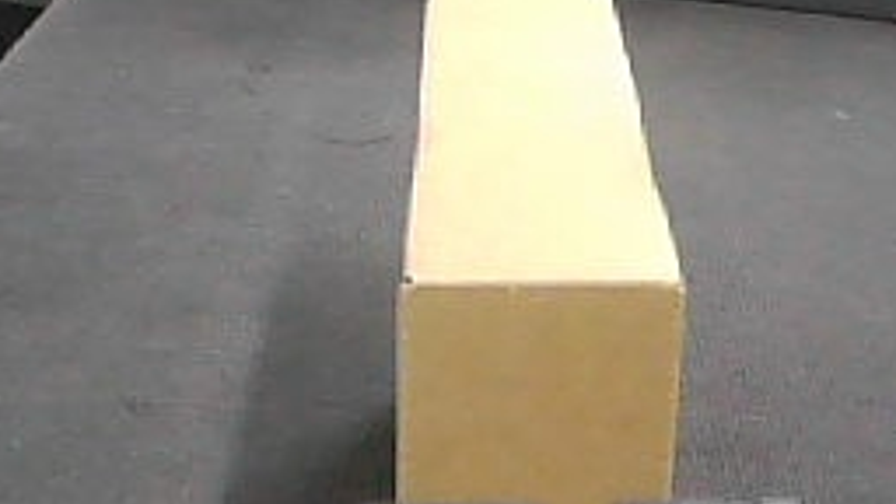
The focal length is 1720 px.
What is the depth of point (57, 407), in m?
0.545
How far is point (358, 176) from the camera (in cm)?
73.2
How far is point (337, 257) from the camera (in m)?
0.662
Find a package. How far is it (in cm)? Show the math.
Location: (533, 218)
Opposite edges: (405, 273), (685, 284)
Size in the image = √((685 - 405)² + (284 - 273)²) = 280 px
Actual size ≈ 5.3 cm
Depth = focal length · actual size / size in the image = 1720 · 5.3 / 280 = 32.6 cm
